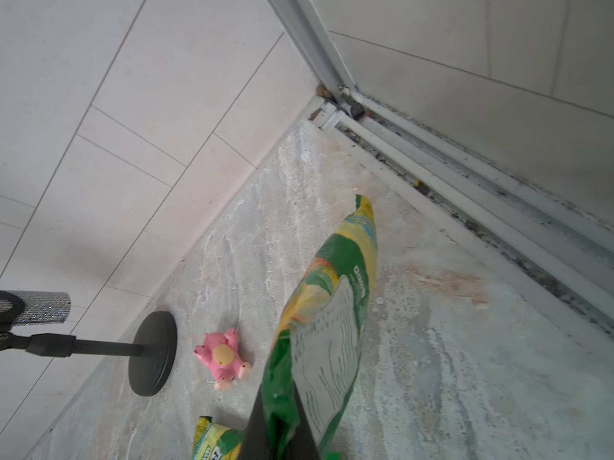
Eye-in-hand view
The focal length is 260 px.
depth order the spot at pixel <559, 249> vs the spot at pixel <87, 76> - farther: The spot at pixel <87, 76>.
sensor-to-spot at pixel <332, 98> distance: 37.2 cm.
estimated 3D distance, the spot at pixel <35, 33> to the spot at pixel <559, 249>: 45.5 cm.
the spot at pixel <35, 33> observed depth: 21.7 cm.
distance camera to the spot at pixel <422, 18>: 18.7 cm.
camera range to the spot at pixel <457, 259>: 20.0 cm.
